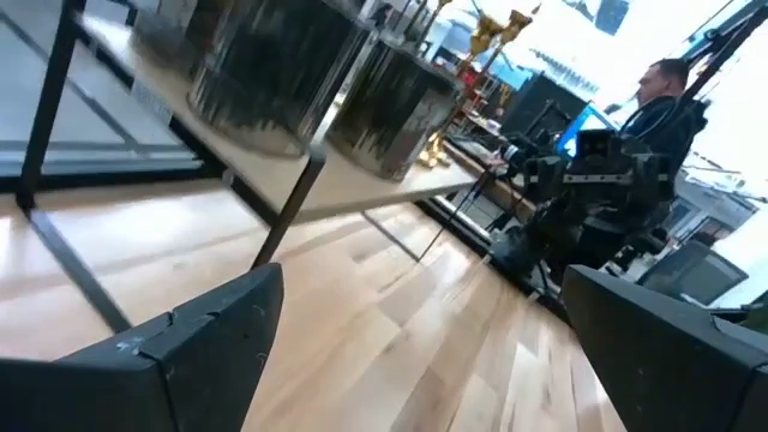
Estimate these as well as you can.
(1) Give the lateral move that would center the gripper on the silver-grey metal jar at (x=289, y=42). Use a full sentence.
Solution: The lateral move that lines the hand up with the silver-grey metal jar at (x=289, y=42) is 2.5 inches to the left.
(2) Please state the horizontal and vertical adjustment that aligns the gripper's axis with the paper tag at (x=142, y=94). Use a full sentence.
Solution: The lateral and vertical move bringing the gripper in line with the paper tag at (x=142, y=94) is 5.9 inches to the left and 1.9 inches up.
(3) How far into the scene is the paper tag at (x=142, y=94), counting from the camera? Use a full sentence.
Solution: The camera sees the paper tag at (x=142, y=94) at a depth of 8.7 inches.
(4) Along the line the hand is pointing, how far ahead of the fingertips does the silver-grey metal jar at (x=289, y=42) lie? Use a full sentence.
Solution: Ignoring sideways offset, the silver-grey metal jar at (x=289, y=42) is ahead of the fingertips along the gripper's pointing direction by 5.1 inches.
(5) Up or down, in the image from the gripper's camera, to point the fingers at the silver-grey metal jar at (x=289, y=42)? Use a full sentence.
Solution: For the fingers to point right at the silver-grey metal jar at (x=289, y=42), the wrist-cam view says move up.
